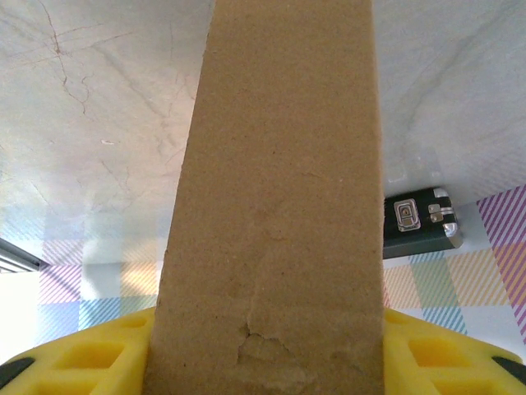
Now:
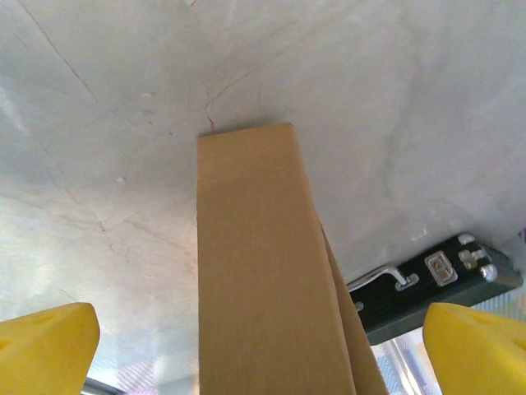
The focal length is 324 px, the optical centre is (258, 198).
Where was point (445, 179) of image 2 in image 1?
[470, 123]
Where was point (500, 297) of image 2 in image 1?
[434, 253]
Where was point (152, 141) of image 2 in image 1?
out of view
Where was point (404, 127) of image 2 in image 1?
[489, 32]
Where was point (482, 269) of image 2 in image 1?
[445, 225]
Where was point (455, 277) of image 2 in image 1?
[418, 226]
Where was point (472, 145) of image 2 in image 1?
out of view
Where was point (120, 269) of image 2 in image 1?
[71, 121]
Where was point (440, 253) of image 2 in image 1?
[412, 201]
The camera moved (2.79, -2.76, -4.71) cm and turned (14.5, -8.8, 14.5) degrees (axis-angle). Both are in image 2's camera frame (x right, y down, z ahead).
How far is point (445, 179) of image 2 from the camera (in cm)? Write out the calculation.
In image 1: (470, 123)
Lens distortion: small
Without the rotation = (470, 123) rotated by (-14.5, 8.8, -14.5) degrees = (518, 142)
Shift in x = 518 - 445 = 73 px
Pixels from centre = 518 - 258 = 260 px
Depth = (focal length * move right - pixels from centre * move ahead) / shift = (324 * 2.79 - 260 * (-4.71)) / 73 = (903.96 - (-1224.6)) / 73 = 2128.56 / 73 = 29.2 cm
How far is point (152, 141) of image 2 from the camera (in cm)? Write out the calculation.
In image 1: out of view, so can't triangulate
Estimated depth ≈ 16.9 cm
